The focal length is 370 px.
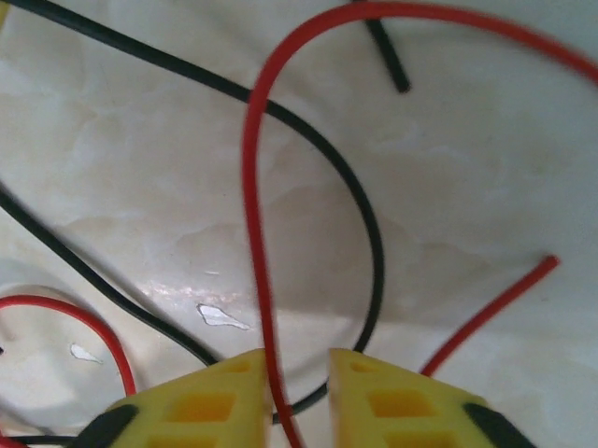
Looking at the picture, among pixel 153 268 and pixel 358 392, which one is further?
pixel 153 268

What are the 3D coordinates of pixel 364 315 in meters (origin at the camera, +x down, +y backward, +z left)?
(0.026, -0.108, -0.019)

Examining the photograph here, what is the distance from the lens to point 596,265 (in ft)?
0.315

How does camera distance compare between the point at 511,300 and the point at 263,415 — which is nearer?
the point at 263,415

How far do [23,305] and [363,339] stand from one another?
0.112 m

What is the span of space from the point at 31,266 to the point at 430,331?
126 millimetres

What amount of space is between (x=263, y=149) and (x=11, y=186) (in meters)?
0.078

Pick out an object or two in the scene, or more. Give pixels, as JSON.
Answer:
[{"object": "red cable", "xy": [250, 187]}]

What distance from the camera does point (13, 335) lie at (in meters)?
0.126

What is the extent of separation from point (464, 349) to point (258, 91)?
0.305 feet

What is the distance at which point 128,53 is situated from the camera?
0.093m

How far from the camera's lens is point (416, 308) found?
0.346 ft

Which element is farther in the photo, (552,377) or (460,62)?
(552,377)

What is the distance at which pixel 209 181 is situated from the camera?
101mm

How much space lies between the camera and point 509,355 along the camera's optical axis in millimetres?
106

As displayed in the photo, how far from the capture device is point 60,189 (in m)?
0.107

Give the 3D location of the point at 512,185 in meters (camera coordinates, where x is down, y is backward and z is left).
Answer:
(-0.011, -0.092, -0.054)

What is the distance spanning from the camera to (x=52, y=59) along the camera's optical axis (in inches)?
3.80
